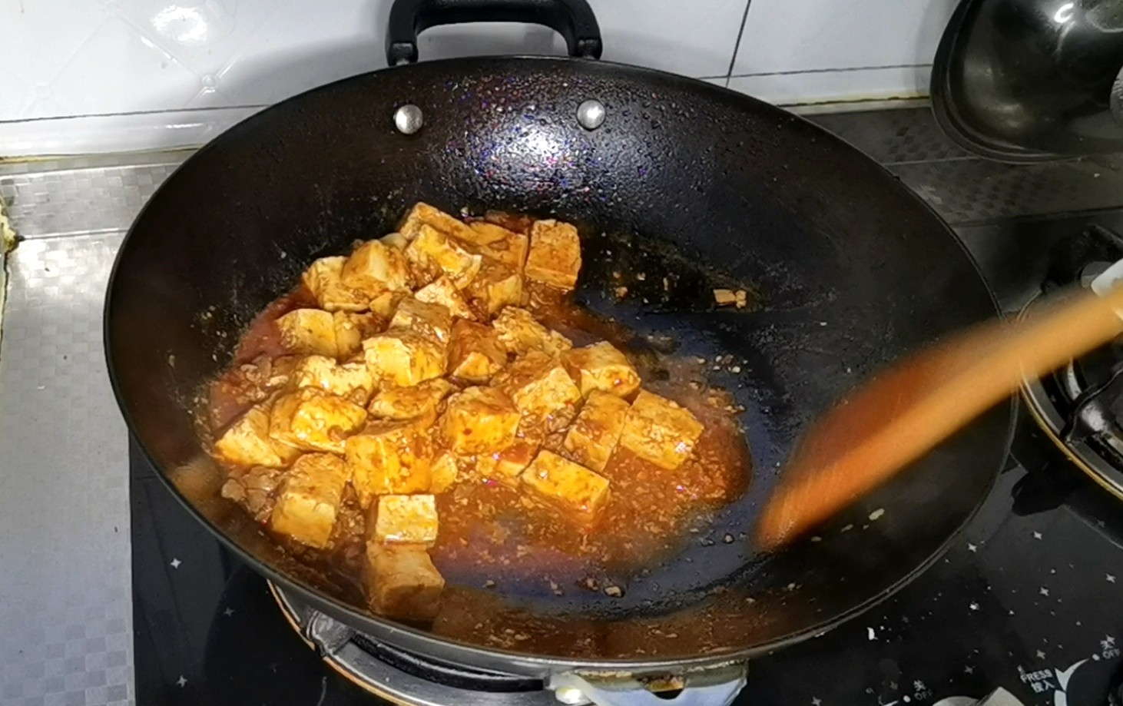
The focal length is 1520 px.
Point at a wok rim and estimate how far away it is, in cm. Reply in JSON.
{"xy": [500, 654], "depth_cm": 54.8}
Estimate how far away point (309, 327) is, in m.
0.716
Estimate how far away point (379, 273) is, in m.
0.736
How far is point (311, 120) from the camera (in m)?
0.729
